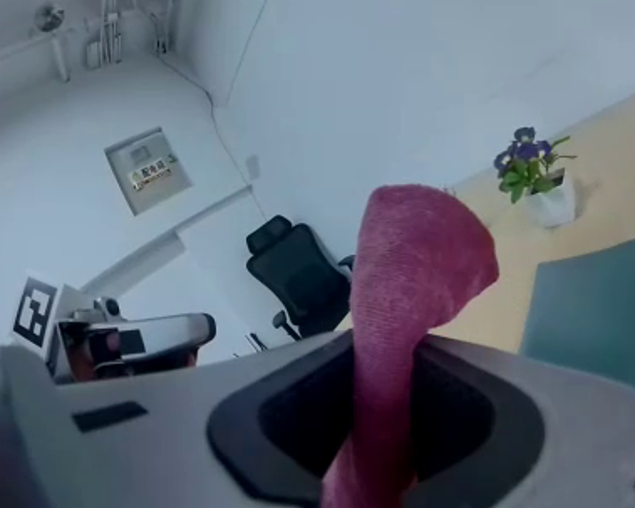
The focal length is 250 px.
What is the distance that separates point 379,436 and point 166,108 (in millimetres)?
2627

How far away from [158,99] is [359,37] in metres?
1.943

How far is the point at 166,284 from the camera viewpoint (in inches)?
70.08

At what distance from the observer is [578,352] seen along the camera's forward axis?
140 mm

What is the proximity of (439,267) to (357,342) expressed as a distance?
0.146ft

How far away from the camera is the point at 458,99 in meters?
0.747

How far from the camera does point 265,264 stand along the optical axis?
75.75 inches

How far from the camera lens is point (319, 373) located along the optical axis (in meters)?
0.081

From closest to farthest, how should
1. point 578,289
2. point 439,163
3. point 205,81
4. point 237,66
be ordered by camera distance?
1. point 578,289
2. point 439,163
3. point 237,66
4. point 205,81

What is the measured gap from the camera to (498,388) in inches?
2.18

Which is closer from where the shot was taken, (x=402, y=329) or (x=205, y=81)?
(x=402, y=329)

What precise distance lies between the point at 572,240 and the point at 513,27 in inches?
31.79

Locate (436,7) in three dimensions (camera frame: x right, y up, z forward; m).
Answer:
(0.385, 0.890, 0.576)

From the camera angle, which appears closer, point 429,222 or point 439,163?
point 429,222

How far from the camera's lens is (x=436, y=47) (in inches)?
26.60

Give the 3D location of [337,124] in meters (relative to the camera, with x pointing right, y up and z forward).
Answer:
(0.087, 0.690, 1.245)

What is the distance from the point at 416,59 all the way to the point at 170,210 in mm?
1903

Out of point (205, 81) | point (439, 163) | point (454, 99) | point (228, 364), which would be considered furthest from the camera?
point (205, 81)

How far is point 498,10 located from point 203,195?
7.054 feet

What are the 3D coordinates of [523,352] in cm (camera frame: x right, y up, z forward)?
(19.0, -10.6, 18.9)

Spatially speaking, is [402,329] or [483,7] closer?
[402,329]

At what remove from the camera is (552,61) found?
430 mm

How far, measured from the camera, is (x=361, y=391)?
0.314 feet
